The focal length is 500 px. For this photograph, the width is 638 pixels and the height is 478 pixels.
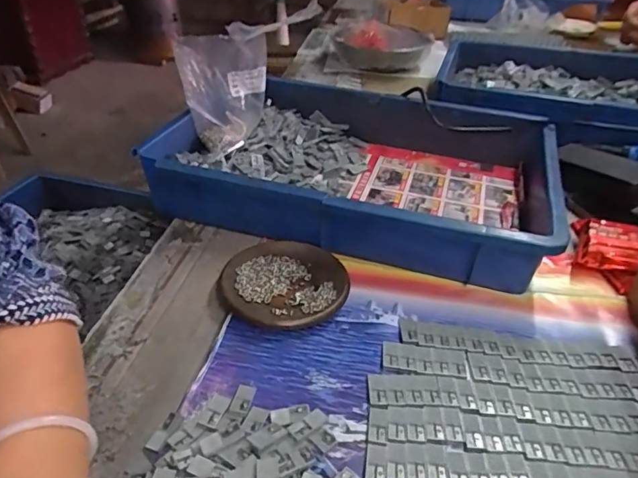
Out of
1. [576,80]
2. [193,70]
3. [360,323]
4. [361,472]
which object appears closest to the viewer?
[361,472]

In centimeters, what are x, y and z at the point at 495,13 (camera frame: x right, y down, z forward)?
(51.6, -66.0, 146.1)

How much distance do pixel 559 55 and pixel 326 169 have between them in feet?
1.797

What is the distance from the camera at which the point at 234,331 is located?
1.401ft

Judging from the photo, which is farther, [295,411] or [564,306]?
[564,306]

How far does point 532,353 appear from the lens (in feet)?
1.364

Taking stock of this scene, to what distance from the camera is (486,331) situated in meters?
0.434

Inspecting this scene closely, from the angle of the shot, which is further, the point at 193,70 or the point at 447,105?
the point at 447,105

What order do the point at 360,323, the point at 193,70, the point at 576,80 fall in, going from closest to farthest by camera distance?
the point at 360,323 → the point at 193,70 → the point at 576,80

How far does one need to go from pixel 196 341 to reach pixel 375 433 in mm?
161

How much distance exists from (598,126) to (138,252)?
62.2 cm

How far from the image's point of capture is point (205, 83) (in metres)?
0.611

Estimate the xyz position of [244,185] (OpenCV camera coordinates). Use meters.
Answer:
(-0.071, -0.051, 0.485)

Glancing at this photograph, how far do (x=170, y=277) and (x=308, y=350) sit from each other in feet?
0.530

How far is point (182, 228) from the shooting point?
553mm

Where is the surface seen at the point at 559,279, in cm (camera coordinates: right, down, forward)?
(24.0, 4.0, 50.0)

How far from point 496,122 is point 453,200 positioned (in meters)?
0.130

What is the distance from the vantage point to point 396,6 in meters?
1.278

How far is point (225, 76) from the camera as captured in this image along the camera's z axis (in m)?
0.612

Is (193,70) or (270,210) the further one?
(193,70)

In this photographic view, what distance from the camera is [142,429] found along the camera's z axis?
0.352 meters

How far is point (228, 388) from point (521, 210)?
41.0 centimetres

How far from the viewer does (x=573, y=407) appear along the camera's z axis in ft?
1.230
